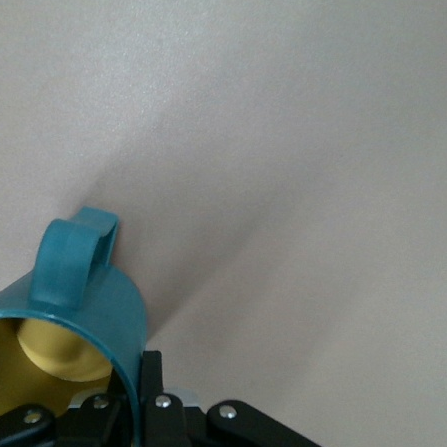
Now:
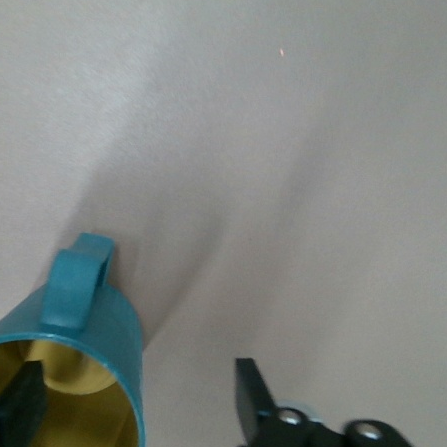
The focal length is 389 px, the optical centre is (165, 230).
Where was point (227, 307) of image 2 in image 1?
[304, 225]
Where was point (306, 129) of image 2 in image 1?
[430, 39]
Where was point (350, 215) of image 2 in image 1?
out of view
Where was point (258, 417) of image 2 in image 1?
on the gripper
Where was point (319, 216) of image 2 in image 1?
[422, 141]
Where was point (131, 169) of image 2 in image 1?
[231, 52]
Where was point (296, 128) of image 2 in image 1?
[420, 36]
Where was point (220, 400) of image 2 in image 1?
[275, 326]
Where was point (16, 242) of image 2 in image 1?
[90, 114]
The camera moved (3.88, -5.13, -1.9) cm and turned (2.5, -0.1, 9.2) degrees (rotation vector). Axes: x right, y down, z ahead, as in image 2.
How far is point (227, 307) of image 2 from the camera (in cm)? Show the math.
In image 1: (304, 225)
Lens distortion: small
With the camera's turn undone = (304, 225) rotated by (-2.5, 0.1, -9.2) degrees = (303, 220)
Disparity in y = 220 − 307 = -87 px
Pixels from centre = 220 − 230 = -10 px
Depth = (focal length × move down − pixels from centre × move ahead) / disparity = (389 × (-5.13) − (-10) × (-1.9)) / (-87) = (-1995.57 − 19) / (-87) = -2014.57 / (-87) = 23.2 cm
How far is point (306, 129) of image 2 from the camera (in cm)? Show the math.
In image 1: (430, 39)
Lens distortion: small
With the camera's turn undone = (430, 39) rotated by (-2.5, 0.1, -9.2) degrees = (393, 21)
Disparity in y = 21 − 129 = -108 px
Pixels from centre = 21 − 230 = -209 px
Depth = (focal length × move down − pixels from centre × move ahead) / disparity = (389 × (-5.13) − (-209) × (-1.9)) / (-108) = (-1995.57 − 397.1) / (-108) = -2392.67 / (-108) = 22.2 cm
